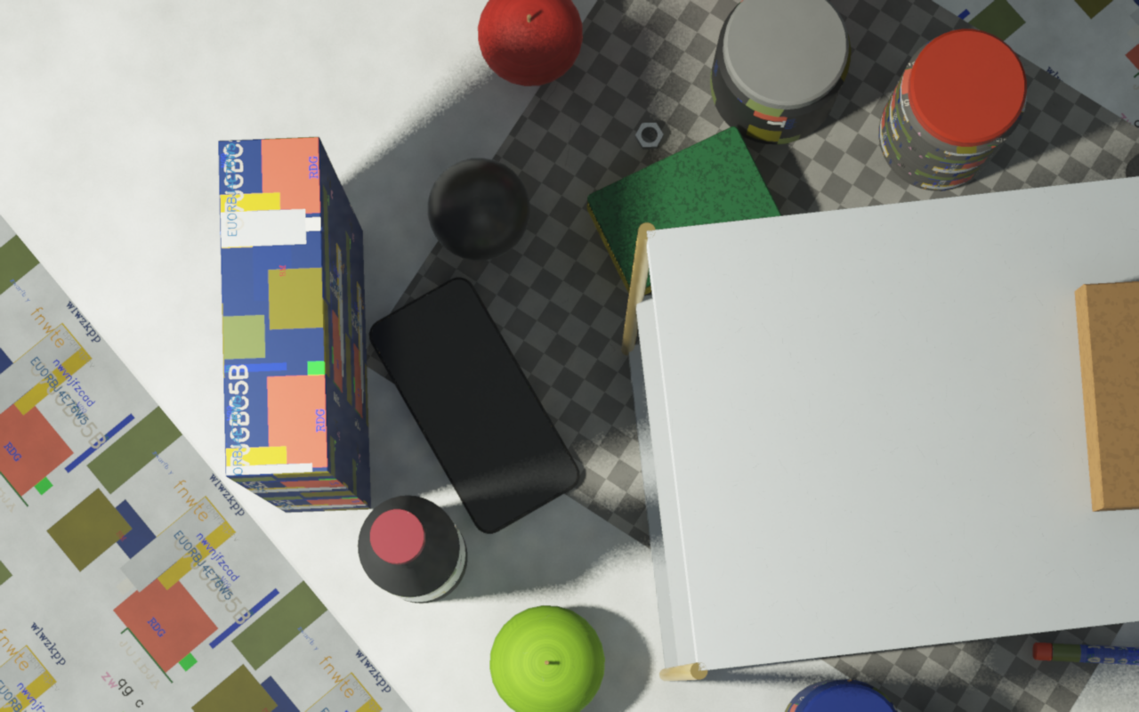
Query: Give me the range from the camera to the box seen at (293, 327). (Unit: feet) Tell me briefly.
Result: About 4 ft from the camera.
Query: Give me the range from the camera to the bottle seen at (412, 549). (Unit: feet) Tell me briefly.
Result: About 5 ft from the camera.
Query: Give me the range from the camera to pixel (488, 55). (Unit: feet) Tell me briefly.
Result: About 5 ft from the camera.
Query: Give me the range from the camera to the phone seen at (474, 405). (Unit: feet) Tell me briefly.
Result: About 5 ft from the camera.
